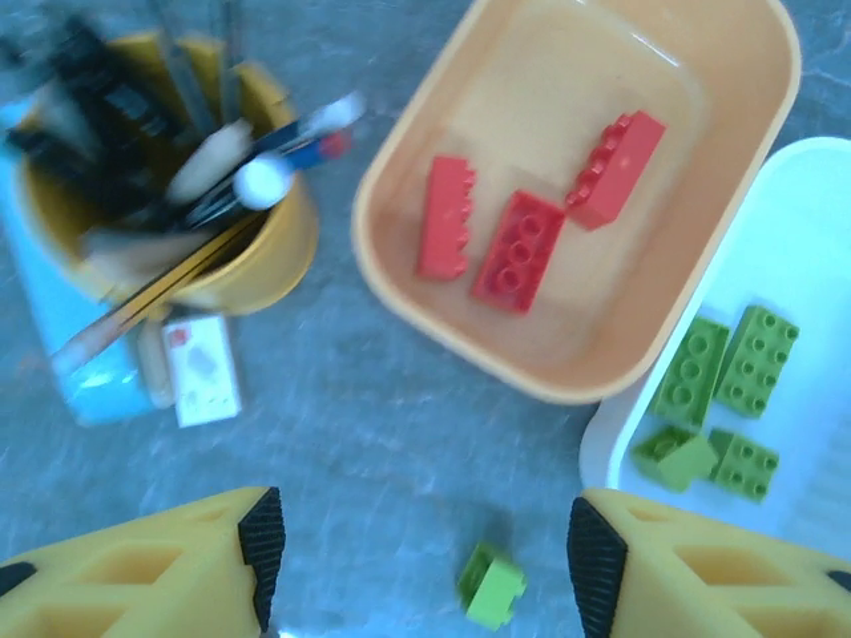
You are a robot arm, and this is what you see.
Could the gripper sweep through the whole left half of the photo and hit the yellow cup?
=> yes
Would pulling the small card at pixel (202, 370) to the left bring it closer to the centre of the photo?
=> no
